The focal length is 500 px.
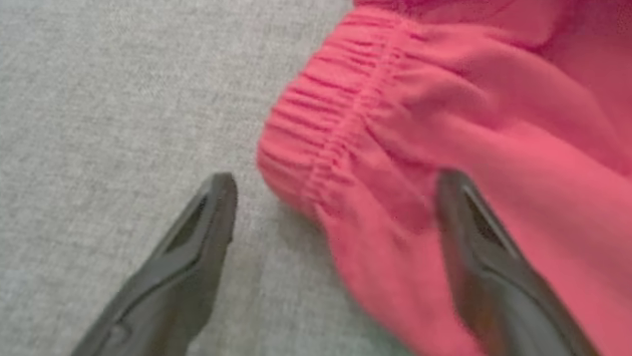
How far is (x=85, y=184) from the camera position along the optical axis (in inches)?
4.90

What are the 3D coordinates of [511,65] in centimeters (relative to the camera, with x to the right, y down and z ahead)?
(4.4, -2.5, 10.9)

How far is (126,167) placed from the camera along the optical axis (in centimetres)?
12.7

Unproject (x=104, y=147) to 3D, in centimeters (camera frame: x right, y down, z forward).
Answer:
(-5.6, -0.8, 13.2)

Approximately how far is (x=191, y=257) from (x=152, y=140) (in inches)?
2.25

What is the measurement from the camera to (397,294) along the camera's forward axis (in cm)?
9.2

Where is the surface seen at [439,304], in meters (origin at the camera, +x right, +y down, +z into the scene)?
(0.023, 0.023, 0.091)

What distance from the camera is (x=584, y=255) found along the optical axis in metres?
0.095

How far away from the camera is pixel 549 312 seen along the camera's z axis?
0.070 meters

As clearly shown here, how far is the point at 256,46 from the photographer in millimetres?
154

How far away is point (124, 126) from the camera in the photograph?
0.445ft

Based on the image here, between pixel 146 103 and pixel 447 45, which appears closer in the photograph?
pixel 447 45

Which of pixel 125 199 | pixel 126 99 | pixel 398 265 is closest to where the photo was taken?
pixel 398 265

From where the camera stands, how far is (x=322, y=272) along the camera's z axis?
0.351 feet

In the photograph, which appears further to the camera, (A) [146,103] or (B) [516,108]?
(A) [146,103]

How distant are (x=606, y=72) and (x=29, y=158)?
149 mm

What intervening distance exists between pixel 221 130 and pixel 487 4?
0.254ft

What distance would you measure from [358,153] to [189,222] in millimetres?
36

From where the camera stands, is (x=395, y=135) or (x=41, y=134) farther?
(x=41, y=134)

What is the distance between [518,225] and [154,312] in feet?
0.231

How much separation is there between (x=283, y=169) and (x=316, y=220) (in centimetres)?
1.3

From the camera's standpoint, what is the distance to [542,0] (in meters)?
0.122

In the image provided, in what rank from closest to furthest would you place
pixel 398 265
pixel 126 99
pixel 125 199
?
pixel 398 265 < pixel 125 199 < pixel 126 99
